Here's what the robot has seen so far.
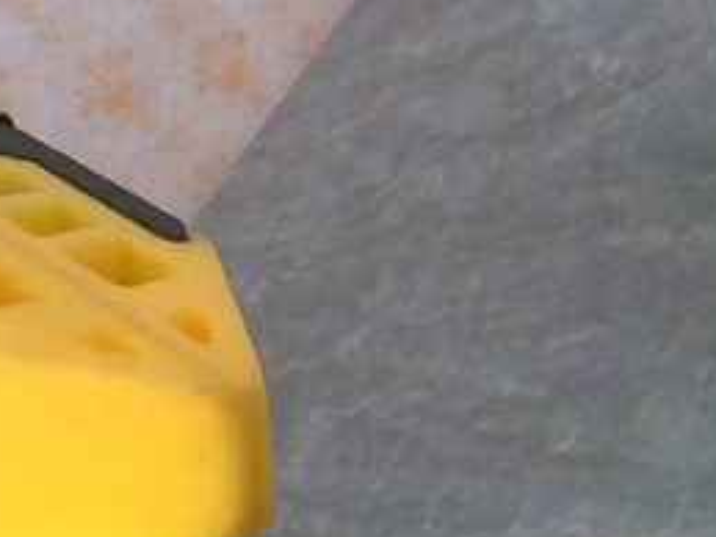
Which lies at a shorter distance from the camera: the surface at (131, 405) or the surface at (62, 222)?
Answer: The surface at (131, 405).
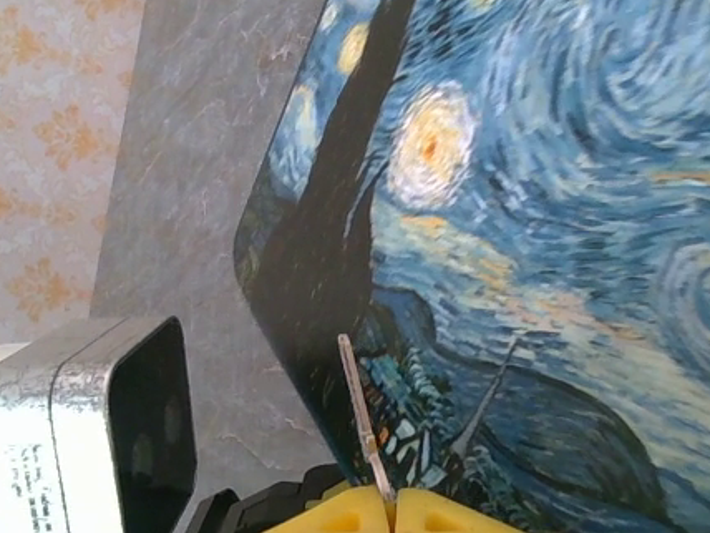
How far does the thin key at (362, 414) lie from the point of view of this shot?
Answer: 0.121 metres.
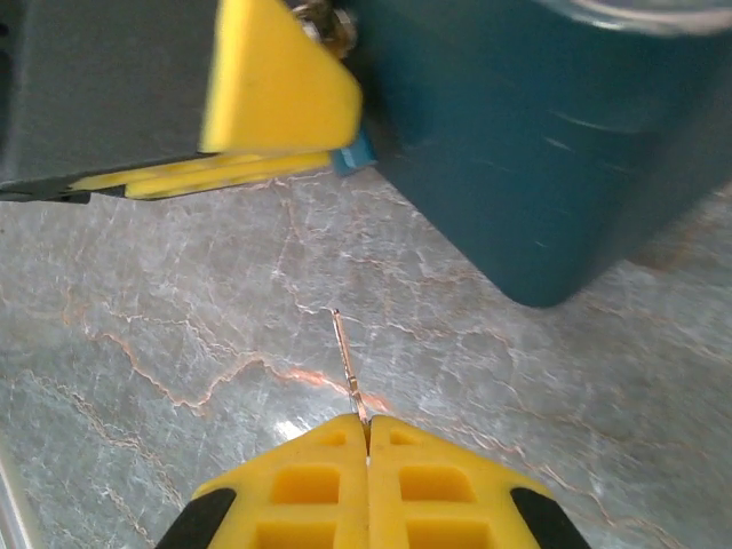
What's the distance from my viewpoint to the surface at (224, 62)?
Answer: 0.080 metres.
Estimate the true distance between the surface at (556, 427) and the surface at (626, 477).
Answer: 0.024 metres.
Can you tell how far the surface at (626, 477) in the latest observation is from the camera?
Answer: 0.137 metres.
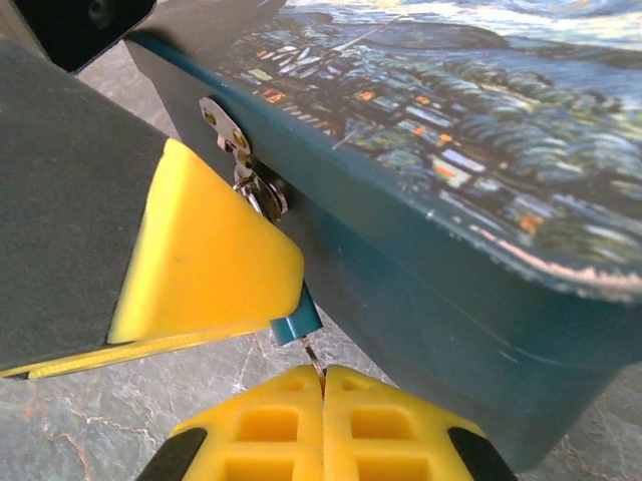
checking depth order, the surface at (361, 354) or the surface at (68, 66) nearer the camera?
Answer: The surface at (68, 66).
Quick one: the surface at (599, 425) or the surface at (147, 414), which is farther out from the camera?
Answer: The surface at (147, 414).
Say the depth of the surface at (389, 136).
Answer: 0.064 metres.
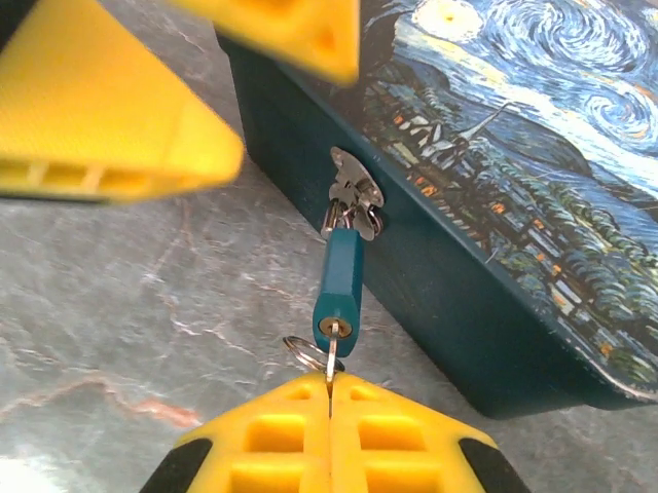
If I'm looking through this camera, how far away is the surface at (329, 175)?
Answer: 0.134 metres.
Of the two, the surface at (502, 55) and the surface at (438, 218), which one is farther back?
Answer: The surface at (502, 55).
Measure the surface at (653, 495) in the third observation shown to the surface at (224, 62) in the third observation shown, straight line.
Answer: 0.162 metres.
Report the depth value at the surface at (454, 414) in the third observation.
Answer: 0.166 metres.
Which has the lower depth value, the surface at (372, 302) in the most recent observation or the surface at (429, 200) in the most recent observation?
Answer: The surface at (429, 200) in the most recent observation.
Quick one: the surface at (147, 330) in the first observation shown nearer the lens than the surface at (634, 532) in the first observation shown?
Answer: Yes.
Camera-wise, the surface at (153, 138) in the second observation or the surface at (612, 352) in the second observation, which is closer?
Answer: The surface at (612, 352) in the second observation.
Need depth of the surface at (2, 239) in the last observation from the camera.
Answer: 0.168 metres.
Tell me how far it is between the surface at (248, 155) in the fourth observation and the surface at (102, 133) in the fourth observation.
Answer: 0.040 metres.
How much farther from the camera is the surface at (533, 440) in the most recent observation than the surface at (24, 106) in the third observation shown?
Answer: 0.068 metres.
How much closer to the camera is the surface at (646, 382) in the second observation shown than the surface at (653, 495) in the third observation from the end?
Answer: 0.057 metres.
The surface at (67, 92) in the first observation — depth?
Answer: 0.757 metres.
